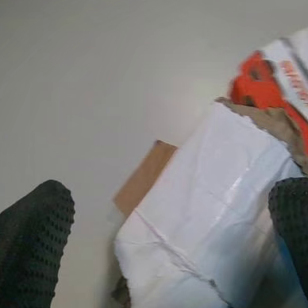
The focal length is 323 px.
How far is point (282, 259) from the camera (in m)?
0.123
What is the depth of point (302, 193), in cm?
8.9
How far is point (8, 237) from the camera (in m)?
0.069
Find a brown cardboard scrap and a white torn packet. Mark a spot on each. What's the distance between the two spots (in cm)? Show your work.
Brown cardboard scrap: at (144, 174), depth ~ 15.8 cm
White torn packet: at (208, 217), depth ~ 10.5 cm
Gap across the image ~ 2.6 cm
Depth gap = 15.8 - 10.5 = 5.3 cm
Straight-line distance = sqrt(gap across the image**2 + depth gap**2) = sqrt(2.6**2 + 5.3**2) = 5.9 cm
